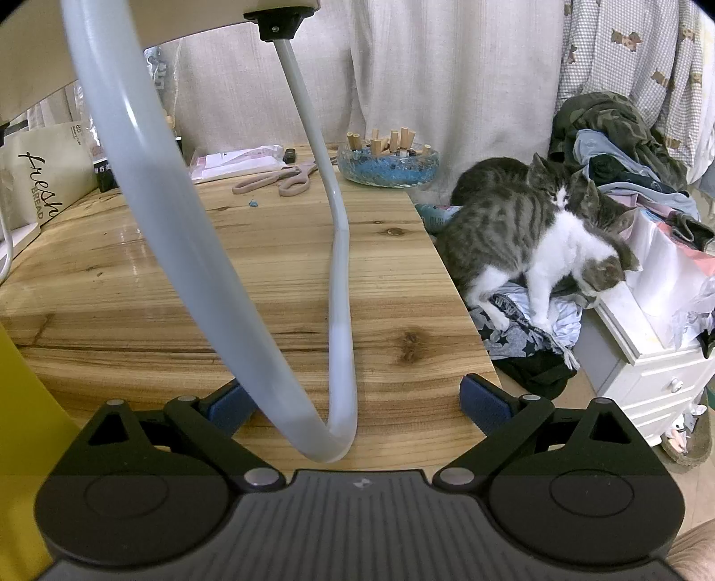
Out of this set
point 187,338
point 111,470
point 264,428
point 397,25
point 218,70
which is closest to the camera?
point 111,470

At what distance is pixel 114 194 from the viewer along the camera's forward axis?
0.47m

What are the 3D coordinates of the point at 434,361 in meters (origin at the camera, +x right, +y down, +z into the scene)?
(0.041, 0.032, 0.174)

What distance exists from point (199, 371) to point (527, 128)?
0.68 m

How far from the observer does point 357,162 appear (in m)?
0.38

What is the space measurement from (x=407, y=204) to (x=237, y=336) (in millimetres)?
320

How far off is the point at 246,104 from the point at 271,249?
459 millimetres

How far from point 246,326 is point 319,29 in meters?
0.65

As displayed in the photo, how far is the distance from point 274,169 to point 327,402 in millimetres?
407

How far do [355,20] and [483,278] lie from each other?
0.50 meters

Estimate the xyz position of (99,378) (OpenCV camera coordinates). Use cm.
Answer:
(-16.3, 4.7, 15.7)

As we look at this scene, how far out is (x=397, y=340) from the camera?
0.19 meters

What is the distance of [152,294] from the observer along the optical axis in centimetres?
22.4

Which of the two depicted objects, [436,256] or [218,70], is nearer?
[436,256]

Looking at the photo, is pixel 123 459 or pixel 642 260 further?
pixel 642 260

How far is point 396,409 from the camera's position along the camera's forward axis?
0.495 feet

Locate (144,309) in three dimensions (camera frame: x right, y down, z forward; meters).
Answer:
(-0.160, 0.005, 0.210)

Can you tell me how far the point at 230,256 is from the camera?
0.27 metres

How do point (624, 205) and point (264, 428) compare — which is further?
point (624, 205)

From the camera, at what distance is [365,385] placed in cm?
16.3

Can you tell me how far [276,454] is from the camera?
5.12 inches

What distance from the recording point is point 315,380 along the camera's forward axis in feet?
0.54

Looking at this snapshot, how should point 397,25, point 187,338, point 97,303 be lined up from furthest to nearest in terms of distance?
point 397,25
point 97,303
point 187,338
